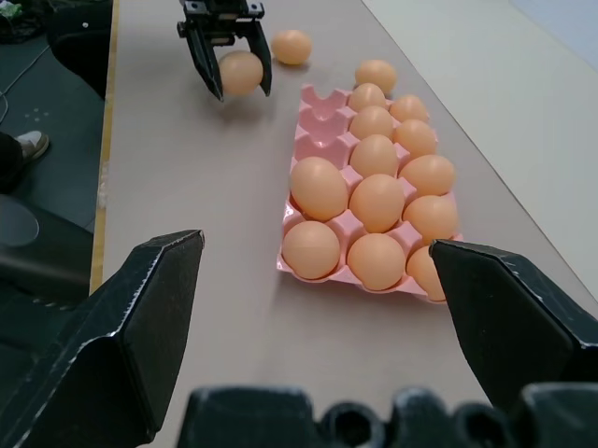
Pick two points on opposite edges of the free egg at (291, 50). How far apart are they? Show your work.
Physical size ≈ 3.9 cm
Endpoints: (291, 30), (291, 65)
Size in pixels = 65 - 30 = 35 px
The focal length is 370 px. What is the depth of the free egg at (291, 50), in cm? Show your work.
Depth = focal length · physical size / size in pixels = 370 · 3.9 / 35 = 41.2 cm
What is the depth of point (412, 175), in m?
0.311
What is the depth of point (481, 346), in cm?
8.0
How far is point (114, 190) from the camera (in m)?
0.290
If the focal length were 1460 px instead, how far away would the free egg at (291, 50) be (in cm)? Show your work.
Depth = focal length · physical size / size in pixels = 1460 · 3.9 / 35 = 162.7 cm
